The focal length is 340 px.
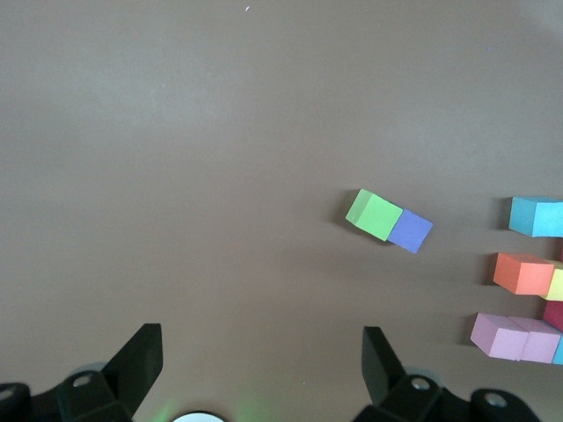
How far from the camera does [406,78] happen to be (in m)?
0.574

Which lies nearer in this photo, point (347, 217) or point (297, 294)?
point (347, 217)

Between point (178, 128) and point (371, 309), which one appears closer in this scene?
point (178, 128)

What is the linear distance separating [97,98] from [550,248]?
2.832 ft

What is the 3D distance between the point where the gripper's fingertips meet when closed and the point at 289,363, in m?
0.557

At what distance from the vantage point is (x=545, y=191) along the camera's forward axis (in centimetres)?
63.0

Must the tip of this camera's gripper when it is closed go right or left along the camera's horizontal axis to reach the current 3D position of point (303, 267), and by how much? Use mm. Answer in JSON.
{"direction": "right", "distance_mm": 47}

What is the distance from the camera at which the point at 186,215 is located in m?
0.597

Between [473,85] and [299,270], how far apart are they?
444 mm

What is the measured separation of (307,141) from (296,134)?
22 mm

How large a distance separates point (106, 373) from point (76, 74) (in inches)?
22.60

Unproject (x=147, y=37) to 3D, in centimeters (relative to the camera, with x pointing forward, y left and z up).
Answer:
(53.5, 21.6, 28.1)

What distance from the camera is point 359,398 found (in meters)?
0.697

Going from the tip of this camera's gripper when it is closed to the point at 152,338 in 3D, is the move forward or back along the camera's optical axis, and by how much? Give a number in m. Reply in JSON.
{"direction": "back", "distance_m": 0.023}

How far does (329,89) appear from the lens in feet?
1.868

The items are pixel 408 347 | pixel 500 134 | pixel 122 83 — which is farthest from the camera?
pixel 408 347

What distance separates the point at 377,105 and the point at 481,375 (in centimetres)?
59.2

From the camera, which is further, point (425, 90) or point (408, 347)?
point (408, 347)

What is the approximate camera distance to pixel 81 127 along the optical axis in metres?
0.556

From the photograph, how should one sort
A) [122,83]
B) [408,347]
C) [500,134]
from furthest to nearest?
1. [408,347]
2. [500,134]
3. [122,83]

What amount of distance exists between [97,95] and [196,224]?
26.3cm

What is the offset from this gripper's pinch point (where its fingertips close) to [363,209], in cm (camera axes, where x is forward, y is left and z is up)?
(39.2, -14.0, 7.0)

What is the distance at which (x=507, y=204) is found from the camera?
630 mm

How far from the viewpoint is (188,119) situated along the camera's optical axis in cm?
56.4

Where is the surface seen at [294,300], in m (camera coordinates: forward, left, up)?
(0.643, -0.019, -0.161)

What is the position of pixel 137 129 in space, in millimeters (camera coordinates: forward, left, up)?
(562, 242, 141)

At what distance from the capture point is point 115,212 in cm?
58.7
